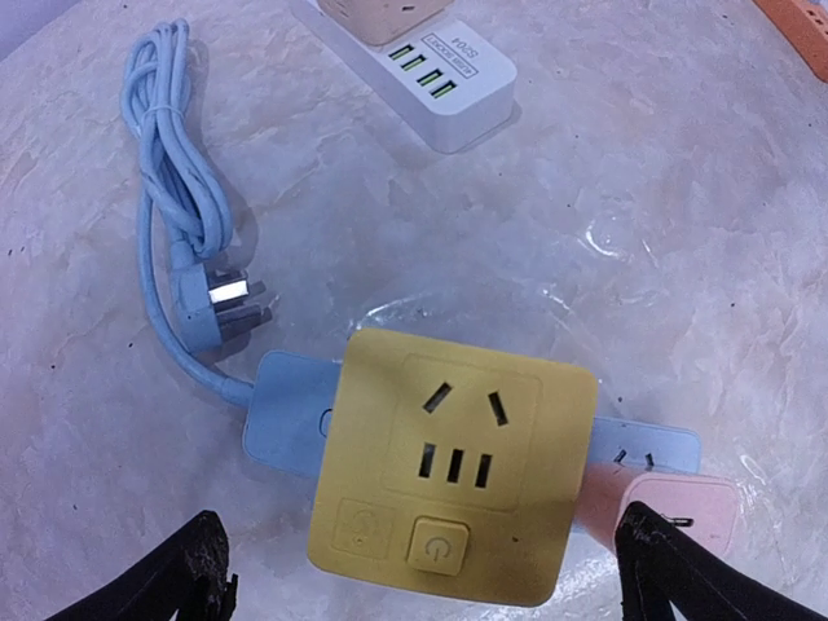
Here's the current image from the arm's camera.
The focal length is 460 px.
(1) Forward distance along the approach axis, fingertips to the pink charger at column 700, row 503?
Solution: Around 7 millimeters.
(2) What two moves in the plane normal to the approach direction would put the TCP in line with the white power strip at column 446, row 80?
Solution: 13 millimeters to the right, then 97 millimeters up.
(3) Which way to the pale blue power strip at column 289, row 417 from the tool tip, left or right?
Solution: Left.
